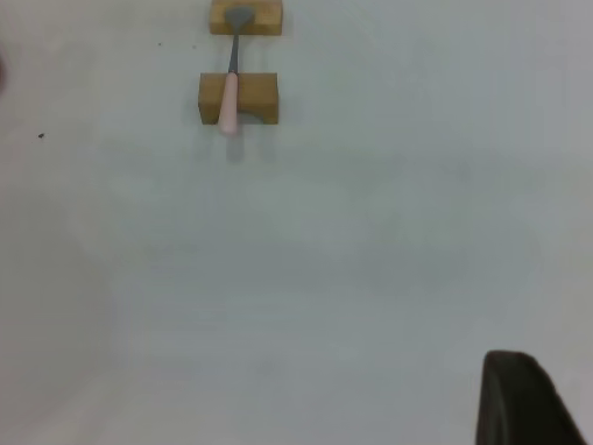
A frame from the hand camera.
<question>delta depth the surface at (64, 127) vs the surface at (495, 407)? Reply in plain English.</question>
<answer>18.0 inches behind.</answer>
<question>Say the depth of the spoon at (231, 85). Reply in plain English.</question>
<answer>The camera is 21.5 inches from the spoon at (231, 85).</answer>
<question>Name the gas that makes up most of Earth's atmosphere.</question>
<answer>Nitrogen</answer>
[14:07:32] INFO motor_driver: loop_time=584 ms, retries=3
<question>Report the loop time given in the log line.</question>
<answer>The loop time is 584 ms.</answer>
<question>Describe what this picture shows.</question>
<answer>A pale, mostly empty surface is seen from above, with a slim utensil and wooden blocks near the top and a dark gripper part at the lower right.</answer>
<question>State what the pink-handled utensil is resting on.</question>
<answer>It is resting across two wooden blocks.</answer>
